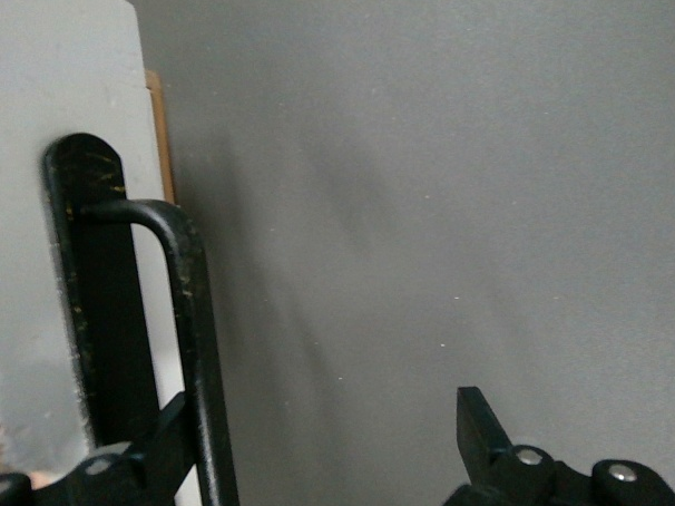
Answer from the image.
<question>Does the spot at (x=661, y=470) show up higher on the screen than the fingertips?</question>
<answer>no</answer>
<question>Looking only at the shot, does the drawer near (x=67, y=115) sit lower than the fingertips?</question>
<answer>no</answer>
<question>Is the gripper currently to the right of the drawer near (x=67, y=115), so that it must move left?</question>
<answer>yes</answer>
